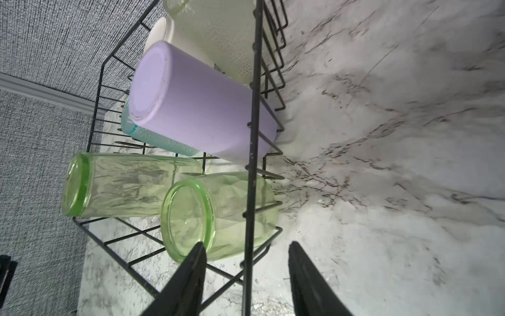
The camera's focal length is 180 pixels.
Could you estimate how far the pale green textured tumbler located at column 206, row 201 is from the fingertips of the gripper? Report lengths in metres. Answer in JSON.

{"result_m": 0.049}

